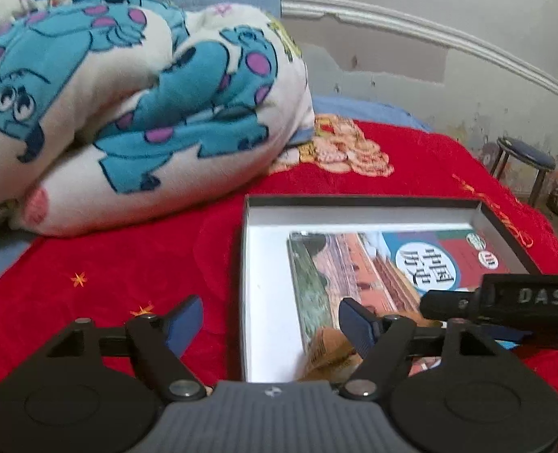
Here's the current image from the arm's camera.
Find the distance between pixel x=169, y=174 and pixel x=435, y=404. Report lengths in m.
0.319 meters.
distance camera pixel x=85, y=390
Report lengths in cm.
5.0 centimeters.
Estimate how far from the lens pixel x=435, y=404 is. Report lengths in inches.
1.9 inches.
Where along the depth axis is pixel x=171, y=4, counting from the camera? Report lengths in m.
0.430 meters.
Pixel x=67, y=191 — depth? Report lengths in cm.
28.2 centimeters.
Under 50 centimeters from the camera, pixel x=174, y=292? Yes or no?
Yes.
